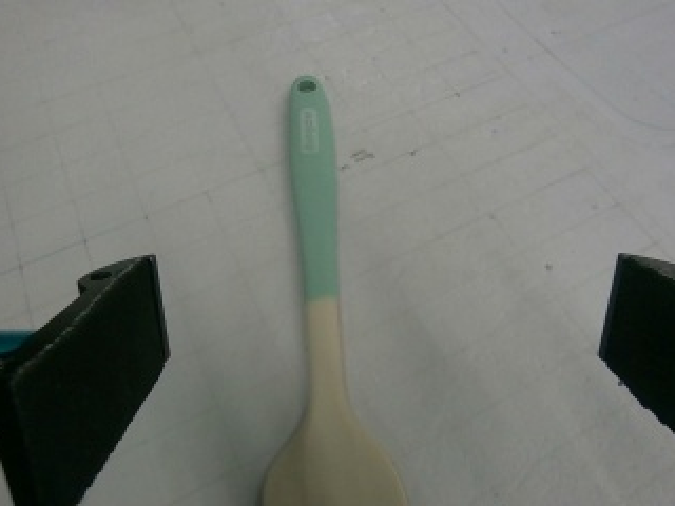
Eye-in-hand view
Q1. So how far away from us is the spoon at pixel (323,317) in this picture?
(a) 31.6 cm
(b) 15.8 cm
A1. (b) 15.8 cm

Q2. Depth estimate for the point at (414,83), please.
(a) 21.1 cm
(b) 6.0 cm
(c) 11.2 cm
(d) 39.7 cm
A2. (a) 21.1 cm

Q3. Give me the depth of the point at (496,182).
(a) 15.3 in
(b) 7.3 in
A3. (b) 7.3 in

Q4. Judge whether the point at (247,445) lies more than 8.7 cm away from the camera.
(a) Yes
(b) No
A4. (a) Yes

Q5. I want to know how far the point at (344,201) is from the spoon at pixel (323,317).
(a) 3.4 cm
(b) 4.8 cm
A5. (b) 4.8 cm

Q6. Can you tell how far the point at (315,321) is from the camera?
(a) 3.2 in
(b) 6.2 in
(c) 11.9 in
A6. (b) 6.2 in

